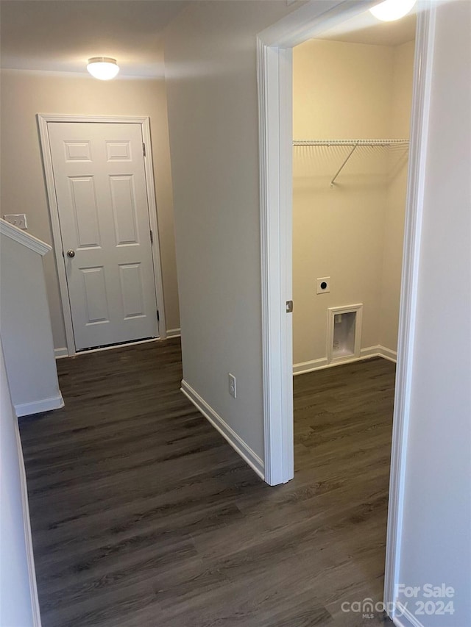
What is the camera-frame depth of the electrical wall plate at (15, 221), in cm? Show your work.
Edge pixels: (3, 219), (26, 219)
Physical span parallel to the image plane: about 20.2 cm
Span in the image = 26 - 3 = 23 px
Focal length: about 470 px
Distance = focal length * physical span / span in the image = 470 * 20.2 / 23 = 412.8 cm
